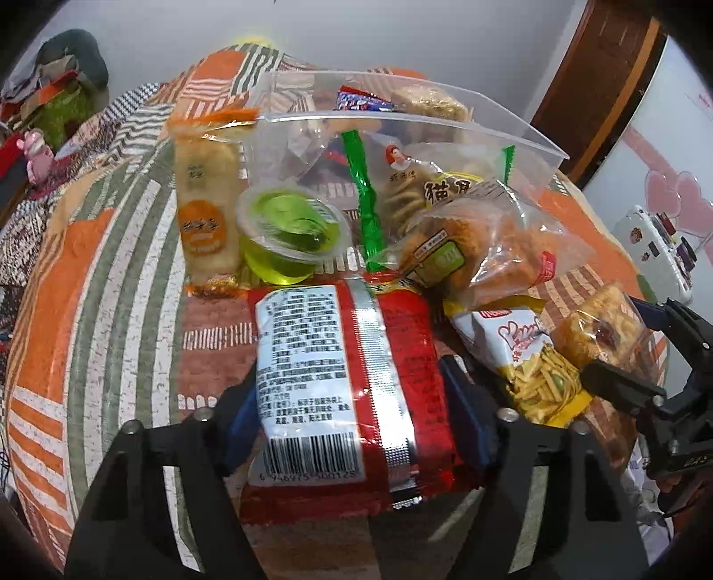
- What distance separates the spot at [352, 217] from the camera?
- 174 millimetres
- distance camera the red snack packet at [351, 379]
- 85 millimetres
- What depth would a depth sensor at the camera report for the green jelly cup?
- 111 millimetres
